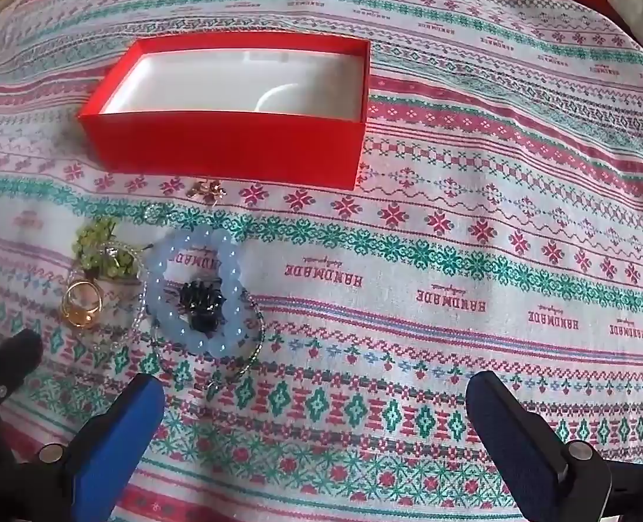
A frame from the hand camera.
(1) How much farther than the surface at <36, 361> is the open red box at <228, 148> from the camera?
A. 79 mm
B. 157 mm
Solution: A. 79 mm
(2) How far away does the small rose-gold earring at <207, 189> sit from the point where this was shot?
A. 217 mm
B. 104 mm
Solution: A. 217 mm
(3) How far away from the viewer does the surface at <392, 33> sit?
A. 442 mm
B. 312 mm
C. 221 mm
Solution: B. 312 mm
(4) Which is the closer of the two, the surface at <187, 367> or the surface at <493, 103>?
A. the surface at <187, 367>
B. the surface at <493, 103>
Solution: A. the surface at <187, 367>
